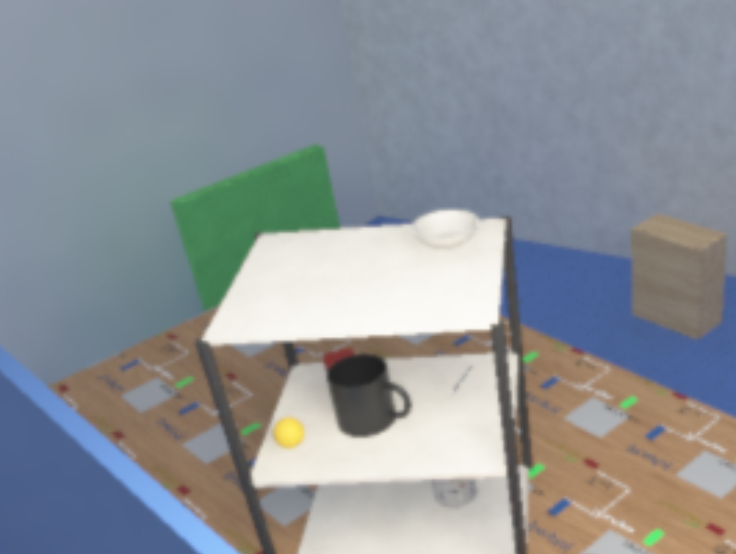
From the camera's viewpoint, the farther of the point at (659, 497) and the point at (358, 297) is the point at (659, 497).
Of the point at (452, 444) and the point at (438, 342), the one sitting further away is the point at (438, 342).
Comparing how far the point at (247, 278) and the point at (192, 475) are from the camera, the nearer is the point at (247, 278).
